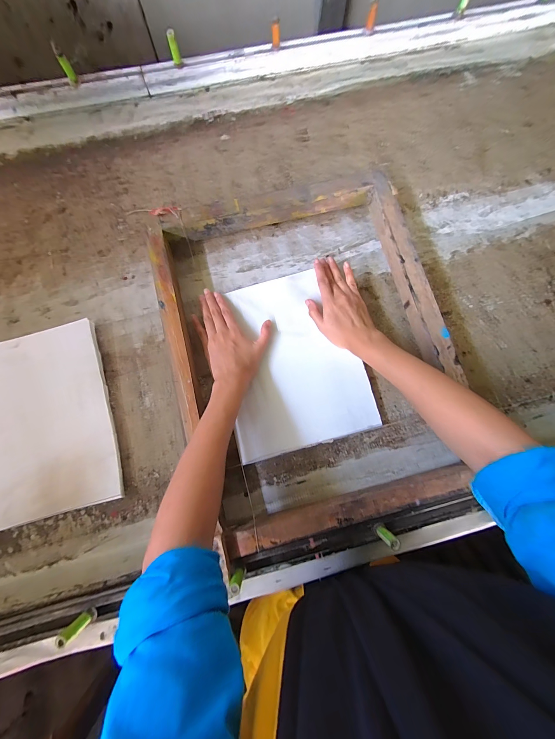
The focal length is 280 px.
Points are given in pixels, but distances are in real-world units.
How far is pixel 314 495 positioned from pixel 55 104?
833 mm

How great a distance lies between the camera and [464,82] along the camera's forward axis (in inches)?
21.95

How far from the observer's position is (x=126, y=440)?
41.4 centimetres

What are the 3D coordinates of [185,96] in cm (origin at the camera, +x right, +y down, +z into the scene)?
(-18.0, -53.9, 54.5)

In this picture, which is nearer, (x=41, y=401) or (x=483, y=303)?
(x=41, y=401)

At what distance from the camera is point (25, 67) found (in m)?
0.744

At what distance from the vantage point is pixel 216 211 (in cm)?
44.0

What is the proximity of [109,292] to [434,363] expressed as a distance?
0.529m

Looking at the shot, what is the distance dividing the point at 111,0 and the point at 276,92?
0.555 m

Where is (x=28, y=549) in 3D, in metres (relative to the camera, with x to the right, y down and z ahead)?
(-0.342, 0.247, 0.380)

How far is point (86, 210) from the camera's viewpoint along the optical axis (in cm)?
49.8

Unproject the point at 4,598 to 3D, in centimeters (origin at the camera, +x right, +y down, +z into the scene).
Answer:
(-36.6, 30.7, 37.1)

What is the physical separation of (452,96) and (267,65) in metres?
0.371

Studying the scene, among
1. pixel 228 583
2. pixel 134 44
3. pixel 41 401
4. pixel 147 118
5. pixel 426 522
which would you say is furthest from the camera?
pixel 134 44

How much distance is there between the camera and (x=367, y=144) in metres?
0.527

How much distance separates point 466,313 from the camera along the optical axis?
46.0 centimetres

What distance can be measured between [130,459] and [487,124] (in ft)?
2.892

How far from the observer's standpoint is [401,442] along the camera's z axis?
0.419 m

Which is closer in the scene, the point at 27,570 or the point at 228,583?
the point at 228,583

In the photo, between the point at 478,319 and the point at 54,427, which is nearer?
the point at 54,427

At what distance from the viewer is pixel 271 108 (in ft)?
1.768

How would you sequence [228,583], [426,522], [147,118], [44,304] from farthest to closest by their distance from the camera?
[147,118] → [44,304] → [426,522] → [228,583]

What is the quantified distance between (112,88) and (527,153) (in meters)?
0.781
